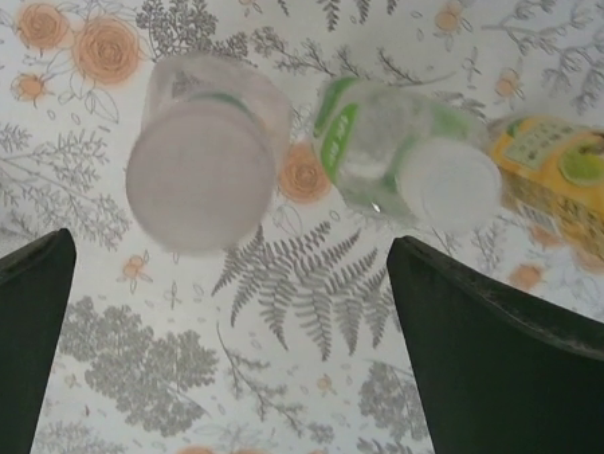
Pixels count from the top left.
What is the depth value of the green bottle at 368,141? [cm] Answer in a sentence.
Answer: The distance from the camera to the green bottle at 368,141 is 22.9 cm.
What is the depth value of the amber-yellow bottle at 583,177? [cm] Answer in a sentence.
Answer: The distance from the camera to the amber-yellow bottle at 583,177 is 24.3 cm.
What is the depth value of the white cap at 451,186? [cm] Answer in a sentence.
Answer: The distance from the camera to the white cap at 451,186 is 18.7 cm.
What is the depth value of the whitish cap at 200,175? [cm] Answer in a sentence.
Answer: The distance from the camera to the whitish cap at 200,175 is 13.4 cm.
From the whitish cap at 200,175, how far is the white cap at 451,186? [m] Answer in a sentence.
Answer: The straight-line distance between the whitish cap at 200,175 and the white cap at 451,186 is 0.100 m.
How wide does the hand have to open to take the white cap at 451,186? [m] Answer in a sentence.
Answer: The physical width of the white cap at 451,186 comes out to 0.036 m.
